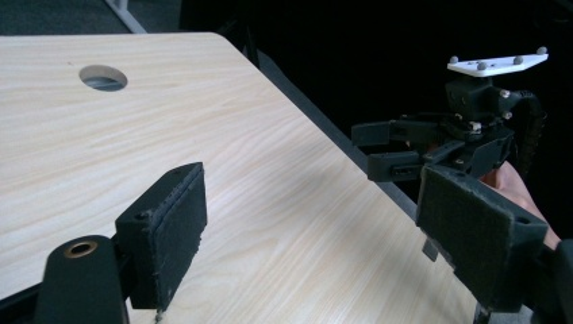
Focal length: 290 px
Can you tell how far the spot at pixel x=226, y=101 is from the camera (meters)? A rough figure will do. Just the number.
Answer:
0.42
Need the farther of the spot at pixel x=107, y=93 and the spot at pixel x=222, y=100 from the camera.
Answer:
spot at pixel x=222, y=100
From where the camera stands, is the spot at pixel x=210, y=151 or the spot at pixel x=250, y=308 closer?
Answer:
spot at pixel x=250, y=308
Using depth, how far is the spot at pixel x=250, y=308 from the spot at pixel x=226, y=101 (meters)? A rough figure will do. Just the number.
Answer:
0.28
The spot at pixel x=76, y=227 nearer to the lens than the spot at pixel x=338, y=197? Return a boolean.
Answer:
True
